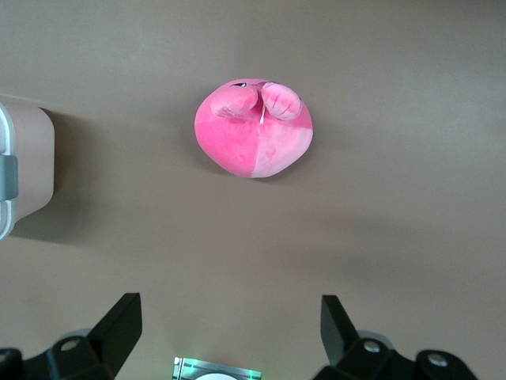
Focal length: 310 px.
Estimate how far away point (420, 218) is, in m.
0.597
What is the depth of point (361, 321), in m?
0.648
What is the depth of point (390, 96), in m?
0.547
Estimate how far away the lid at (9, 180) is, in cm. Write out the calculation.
Physical size: about 17.7 cm
Opposite edges: (9, 115), (9, 233)
Size in the image = 233 - 115 = 118 px
Depth = focal length * physical size / size in the image = 310 * 17.7 / 118 = 46.5 cm
